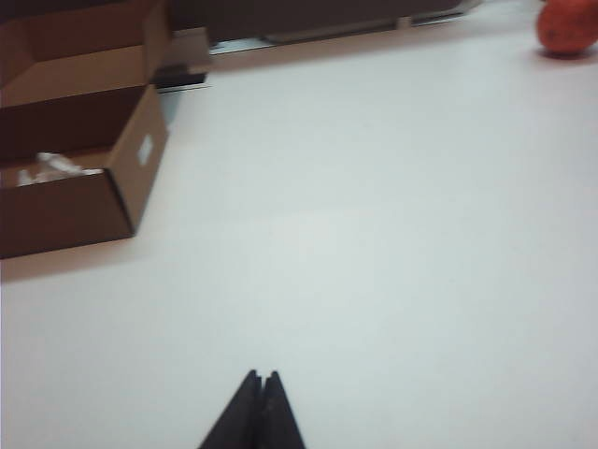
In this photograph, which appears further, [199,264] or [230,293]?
[199,264]

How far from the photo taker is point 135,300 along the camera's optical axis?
0.943 ft

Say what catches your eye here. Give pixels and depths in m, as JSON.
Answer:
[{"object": "paper box", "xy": [122, 186], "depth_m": 0.327}, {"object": "bench", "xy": [374, 235], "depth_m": 0.310}]

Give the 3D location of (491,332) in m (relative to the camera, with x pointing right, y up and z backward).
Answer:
(0.103, -0.060, -0.235)

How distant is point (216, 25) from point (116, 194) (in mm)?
467

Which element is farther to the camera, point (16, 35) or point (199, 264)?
point (16, 35)

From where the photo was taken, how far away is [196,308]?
0.275 m

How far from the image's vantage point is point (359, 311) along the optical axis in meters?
0.257

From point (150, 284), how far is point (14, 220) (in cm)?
12.2

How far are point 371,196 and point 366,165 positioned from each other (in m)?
0.050

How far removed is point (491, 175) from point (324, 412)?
241 millimetres

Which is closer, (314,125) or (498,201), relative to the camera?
(498,201)

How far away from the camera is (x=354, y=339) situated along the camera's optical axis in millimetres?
243

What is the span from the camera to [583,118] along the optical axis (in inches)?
16.02

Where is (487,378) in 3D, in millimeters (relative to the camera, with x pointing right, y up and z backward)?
(92, -78, -215)

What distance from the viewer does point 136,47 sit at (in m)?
0.586

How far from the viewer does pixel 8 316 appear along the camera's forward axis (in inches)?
11.39

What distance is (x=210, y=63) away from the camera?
69.1 centimetres
